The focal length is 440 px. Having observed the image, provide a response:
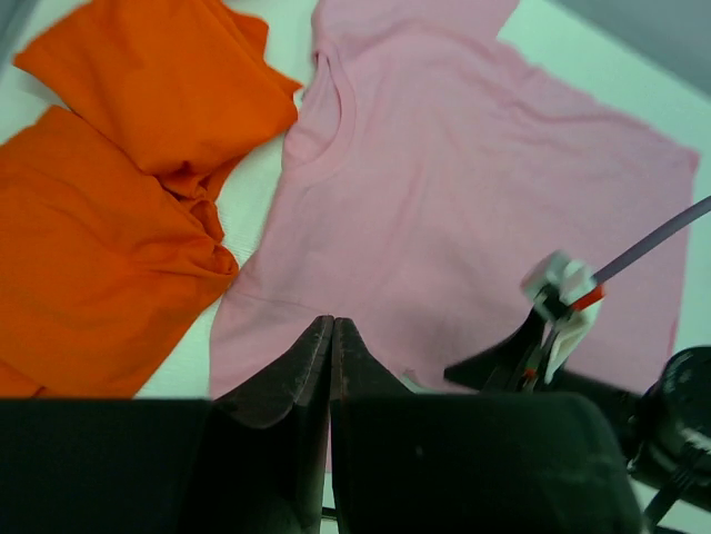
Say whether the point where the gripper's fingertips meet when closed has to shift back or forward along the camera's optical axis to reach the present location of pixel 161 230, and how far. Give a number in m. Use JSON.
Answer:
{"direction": "forward", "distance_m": 0.206}

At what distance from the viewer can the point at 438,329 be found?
1.569ft

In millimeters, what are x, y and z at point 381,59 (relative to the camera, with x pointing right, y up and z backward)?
(35, 246, -495)

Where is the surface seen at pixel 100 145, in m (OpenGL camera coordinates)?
(-0.201, 0.103, -0.346)

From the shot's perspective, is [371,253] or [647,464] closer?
[647,464]

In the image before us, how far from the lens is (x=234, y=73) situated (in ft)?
1.299

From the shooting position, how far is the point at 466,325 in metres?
0.490

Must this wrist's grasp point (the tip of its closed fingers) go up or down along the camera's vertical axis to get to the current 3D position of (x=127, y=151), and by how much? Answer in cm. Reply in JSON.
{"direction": "up", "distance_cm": 11.4}

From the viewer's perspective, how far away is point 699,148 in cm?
67.4

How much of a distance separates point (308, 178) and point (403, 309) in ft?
0.558

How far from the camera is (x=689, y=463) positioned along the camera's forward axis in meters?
0.215

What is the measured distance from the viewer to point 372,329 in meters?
0.454

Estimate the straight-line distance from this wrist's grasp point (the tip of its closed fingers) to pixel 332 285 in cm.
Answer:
29.6

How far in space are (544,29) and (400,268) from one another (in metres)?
0.415

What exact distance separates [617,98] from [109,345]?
28.27 inches

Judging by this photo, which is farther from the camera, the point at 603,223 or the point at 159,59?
the point at 603,223

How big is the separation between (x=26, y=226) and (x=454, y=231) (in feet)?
1.332

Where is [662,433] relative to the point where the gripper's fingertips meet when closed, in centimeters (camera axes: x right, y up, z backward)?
(16.8, -6.6, -7.5)

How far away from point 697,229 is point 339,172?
0.568 metres

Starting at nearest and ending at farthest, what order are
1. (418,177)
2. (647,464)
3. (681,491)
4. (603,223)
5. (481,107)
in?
(681,491) < (647,464) < (418,177) < (481,107) < (603,223)

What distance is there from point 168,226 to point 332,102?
22.4cm

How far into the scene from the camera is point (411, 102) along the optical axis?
503 millimetres

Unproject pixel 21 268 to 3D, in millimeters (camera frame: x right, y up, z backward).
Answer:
(-245, 4, -319)

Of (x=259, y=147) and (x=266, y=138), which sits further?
(x=259, y=147)

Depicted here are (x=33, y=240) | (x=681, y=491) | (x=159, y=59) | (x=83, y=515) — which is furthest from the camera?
(x=159, y=59)

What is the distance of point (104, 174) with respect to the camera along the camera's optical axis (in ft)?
1.118

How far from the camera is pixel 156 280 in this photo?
1.176 ft
